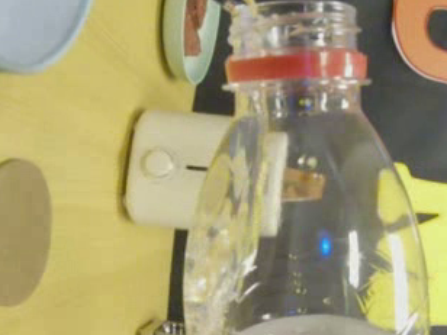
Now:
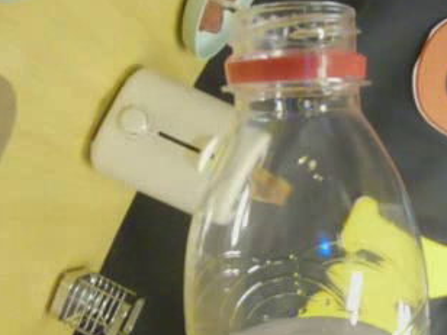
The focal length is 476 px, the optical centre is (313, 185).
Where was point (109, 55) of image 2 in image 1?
[112, 106]
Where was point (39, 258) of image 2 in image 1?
[114, 325]
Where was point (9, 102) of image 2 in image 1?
[39, 183]
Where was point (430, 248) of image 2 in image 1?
out of view
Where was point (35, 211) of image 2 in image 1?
[98, 278]
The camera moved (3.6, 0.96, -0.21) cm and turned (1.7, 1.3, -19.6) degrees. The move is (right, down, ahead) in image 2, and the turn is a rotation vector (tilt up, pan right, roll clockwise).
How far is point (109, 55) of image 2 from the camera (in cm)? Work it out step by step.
Same point in image 1: (112, 106)
Lens distortion: too large to triangulate
Estimated depth ≈ 44.0 cm
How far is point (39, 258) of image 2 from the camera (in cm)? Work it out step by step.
Same point in image 1: (114, 325)
Lens distortion: too large to triangulate
Estimated depth ≈ 50.0 cm
